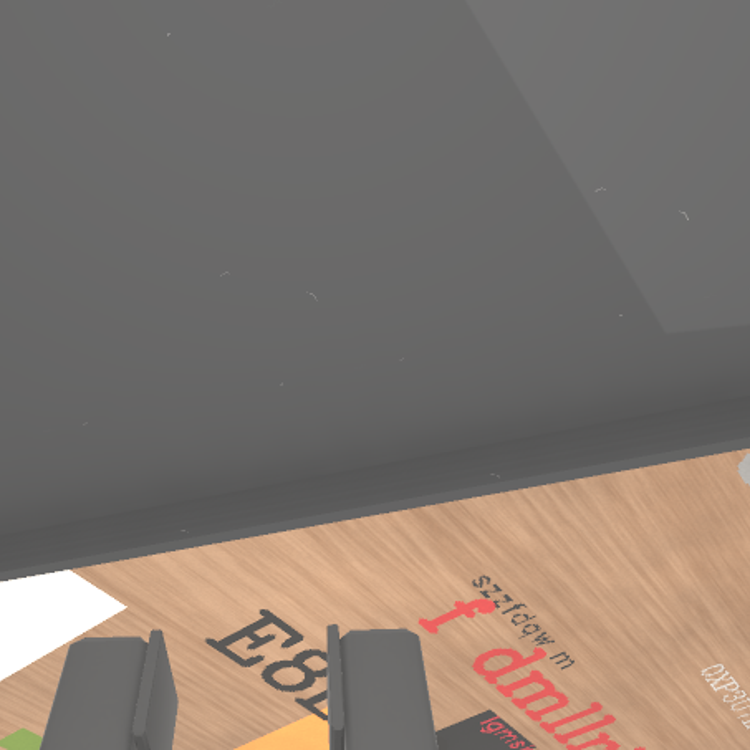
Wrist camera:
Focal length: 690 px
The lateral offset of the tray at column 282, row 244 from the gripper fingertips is 0.006 meters to the right.
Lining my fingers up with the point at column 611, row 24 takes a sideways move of 0.061 meters to the right.
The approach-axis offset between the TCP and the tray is 0.060 meters.
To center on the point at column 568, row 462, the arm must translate right.
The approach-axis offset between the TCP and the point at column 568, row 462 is 0.049 meters.
